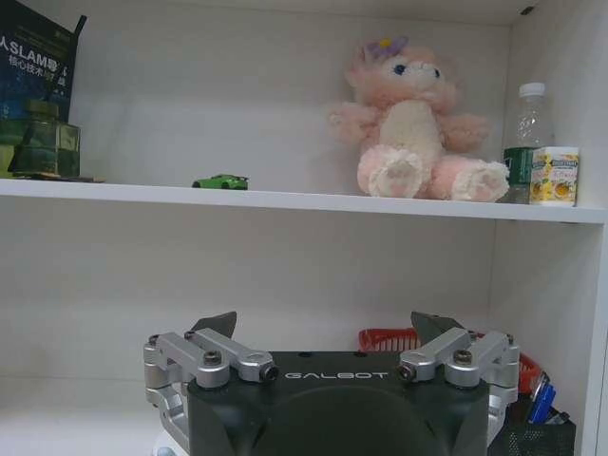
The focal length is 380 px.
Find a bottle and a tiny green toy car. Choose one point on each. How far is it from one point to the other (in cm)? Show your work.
Bottle: pixel (533, 132), depth ~ 53.0 cm
Tiny green toy car: pixel (222, 180), depth ~ 50.6 cm
Gap in the image plane ~ 44.4 cm
Depth gap = 53.0 - 50.6 = 2.4 cm
Straight-line distance = sqrt(gap in the image plane**2 + depth gap**2) = sqrt(44.4**2 + 2.4**2) = 44.5 cm
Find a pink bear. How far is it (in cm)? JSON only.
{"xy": [400, 123], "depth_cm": 55.1}
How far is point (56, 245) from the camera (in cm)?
65.9
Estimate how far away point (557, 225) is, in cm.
52.5
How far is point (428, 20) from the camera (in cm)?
64.9
